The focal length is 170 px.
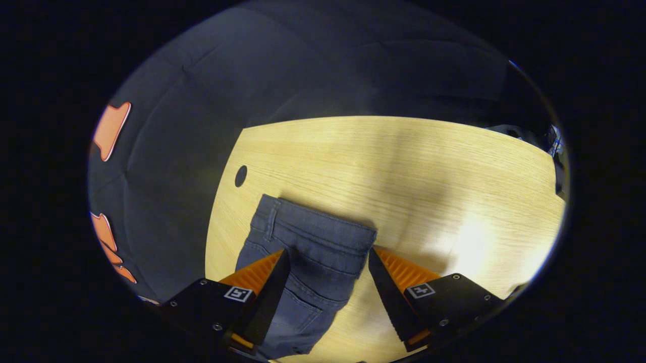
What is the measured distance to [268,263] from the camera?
4.63 inches

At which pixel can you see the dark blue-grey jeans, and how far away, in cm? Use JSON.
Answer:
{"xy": [313, 241], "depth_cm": 17.5}

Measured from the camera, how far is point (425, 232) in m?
0.13

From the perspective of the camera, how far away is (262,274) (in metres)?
0.10

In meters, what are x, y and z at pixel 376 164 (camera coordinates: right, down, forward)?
(0.064, -0.029, 0.186)

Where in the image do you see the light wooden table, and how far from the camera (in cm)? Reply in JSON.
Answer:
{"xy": [404, 167], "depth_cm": 16.6}

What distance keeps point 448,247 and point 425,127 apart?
161 mm

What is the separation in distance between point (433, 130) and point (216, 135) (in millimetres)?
507

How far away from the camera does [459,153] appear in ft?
0.43

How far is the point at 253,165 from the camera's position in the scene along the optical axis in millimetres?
336

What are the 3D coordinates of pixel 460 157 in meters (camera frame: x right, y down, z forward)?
(0.152, -0.036, 0.129)

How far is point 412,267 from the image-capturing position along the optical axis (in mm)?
95

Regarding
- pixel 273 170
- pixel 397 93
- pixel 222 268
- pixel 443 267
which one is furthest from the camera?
pixel 397 93

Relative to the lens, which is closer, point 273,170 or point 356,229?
point 356,229

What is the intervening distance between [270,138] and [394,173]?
27.7cm

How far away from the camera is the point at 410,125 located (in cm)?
17.6

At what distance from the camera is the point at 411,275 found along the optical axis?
0.276ft

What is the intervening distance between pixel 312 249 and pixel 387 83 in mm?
699
